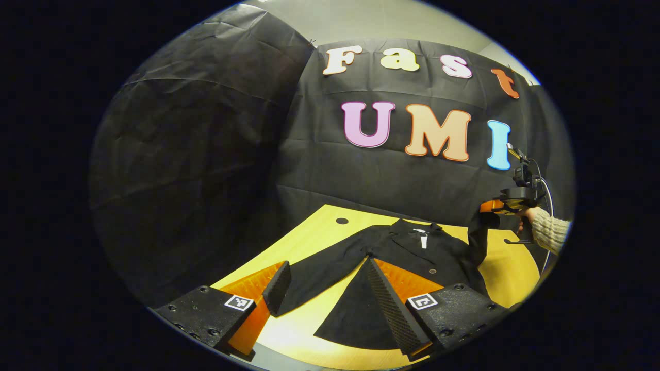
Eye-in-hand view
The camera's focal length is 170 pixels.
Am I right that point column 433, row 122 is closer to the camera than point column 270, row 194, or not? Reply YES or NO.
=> YES
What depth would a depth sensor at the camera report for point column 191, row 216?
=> around 40.0 centimeters
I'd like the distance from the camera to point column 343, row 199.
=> around 91.8 centimeters
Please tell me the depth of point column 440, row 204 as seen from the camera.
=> around 68.4 centimeters
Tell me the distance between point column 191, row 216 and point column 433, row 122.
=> around 110.2 centimeters
